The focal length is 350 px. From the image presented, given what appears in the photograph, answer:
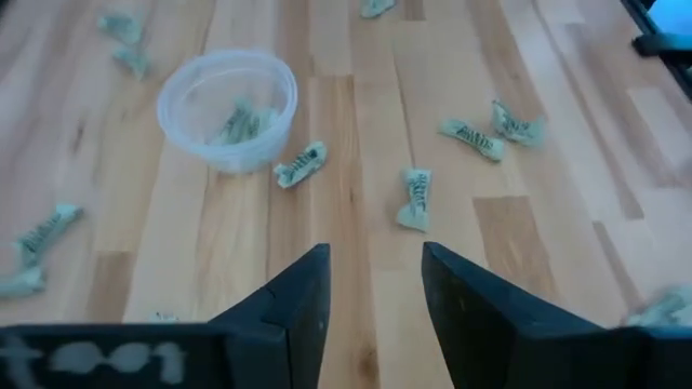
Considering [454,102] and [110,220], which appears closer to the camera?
[110,220]

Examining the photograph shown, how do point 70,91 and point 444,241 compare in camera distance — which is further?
point 70,91

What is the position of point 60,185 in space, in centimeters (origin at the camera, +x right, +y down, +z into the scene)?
(-24.3, -1.1, 29.2)

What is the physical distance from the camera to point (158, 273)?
256 mm

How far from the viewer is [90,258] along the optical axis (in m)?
0.26

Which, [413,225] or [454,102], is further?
[454,102]

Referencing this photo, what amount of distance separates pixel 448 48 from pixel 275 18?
0.20 meters

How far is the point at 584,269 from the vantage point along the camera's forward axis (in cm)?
25.7

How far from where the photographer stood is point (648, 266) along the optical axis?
25.8cm

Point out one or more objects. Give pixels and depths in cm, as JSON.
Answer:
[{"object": "cup", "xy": [228, 112], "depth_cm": 32.7}]

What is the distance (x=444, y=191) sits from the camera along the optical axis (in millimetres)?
289

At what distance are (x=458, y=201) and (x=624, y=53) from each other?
0.892ft

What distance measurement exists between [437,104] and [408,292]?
0.602 ft

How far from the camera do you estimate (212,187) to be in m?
0.29

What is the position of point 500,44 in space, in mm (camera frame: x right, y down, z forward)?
(163, -166, 376)

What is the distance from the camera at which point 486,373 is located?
6.9 cm

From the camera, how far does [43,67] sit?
0.36 meters

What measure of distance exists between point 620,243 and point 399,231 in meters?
0.17
